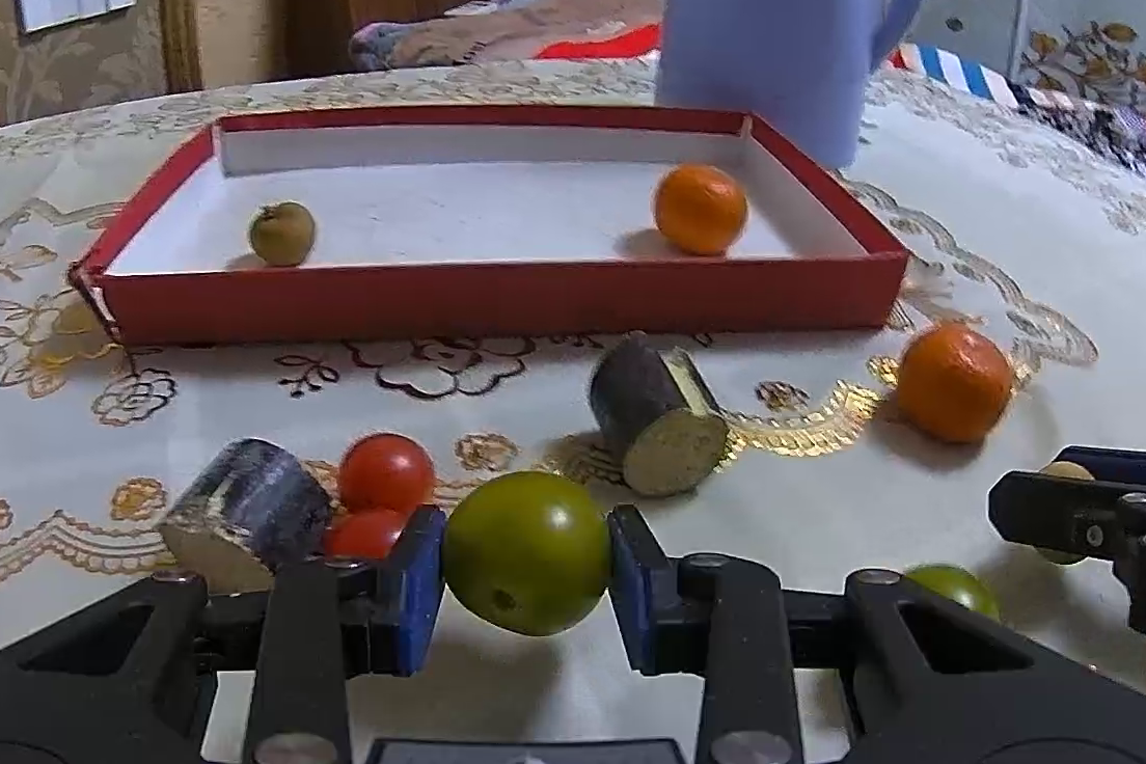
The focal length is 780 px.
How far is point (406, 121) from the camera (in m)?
0.429
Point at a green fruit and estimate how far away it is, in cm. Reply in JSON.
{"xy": [528, 553], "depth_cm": 13.6}
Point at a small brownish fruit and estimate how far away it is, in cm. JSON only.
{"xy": [284, 235], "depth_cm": 32.0}
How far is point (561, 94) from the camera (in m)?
0.609
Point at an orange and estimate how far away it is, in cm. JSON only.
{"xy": [954, 383], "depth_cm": 23.4}
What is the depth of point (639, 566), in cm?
11.6
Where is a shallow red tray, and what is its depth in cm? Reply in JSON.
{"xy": [502, 297], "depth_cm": 27.6}
